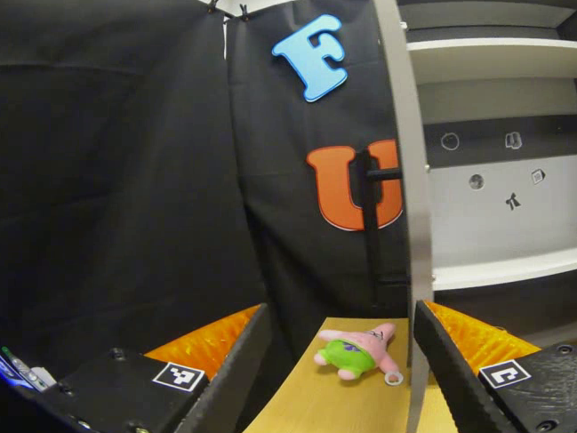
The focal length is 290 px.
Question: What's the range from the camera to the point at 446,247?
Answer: Approx. 63.2 centimetres

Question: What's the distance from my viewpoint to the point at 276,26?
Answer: Approx. 84.1 centimetres

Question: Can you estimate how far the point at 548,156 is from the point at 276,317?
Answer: Approx. 115.0 centimetres

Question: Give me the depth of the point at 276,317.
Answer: Approx. 113.3 centimetres

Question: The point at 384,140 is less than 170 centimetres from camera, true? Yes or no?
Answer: Yes

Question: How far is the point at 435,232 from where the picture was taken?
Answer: Approx. 63.6 centimetres

